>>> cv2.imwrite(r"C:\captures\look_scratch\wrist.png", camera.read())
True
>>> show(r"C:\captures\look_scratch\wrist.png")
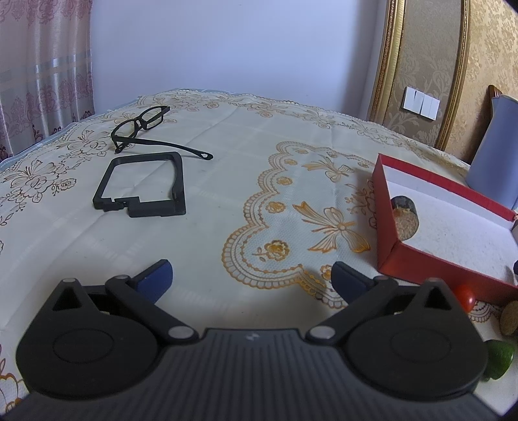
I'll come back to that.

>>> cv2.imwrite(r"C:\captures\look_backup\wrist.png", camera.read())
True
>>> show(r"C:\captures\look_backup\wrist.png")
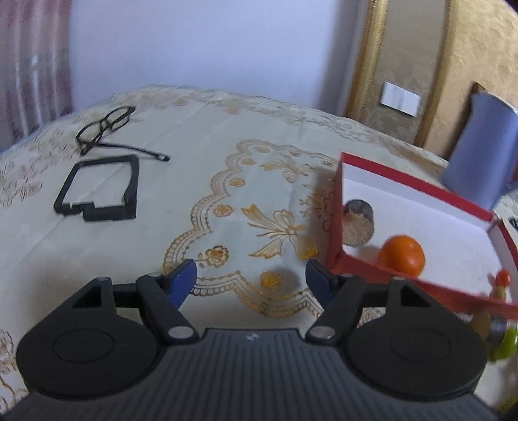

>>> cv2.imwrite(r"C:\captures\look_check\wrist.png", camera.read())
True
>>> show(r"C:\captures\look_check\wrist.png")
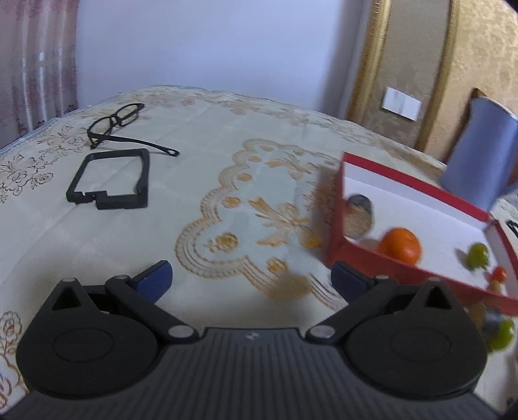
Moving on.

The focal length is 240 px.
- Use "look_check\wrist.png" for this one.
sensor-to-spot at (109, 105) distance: 44.7 cm
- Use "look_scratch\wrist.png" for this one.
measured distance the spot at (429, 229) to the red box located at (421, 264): 10.4 cm
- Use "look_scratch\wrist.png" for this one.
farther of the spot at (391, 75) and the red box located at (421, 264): The spot at (391, 75)
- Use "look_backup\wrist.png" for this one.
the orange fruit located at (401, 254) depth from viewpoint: 16.3 cm
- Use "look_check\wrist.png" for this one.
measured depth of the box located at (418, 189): 29.7 cm
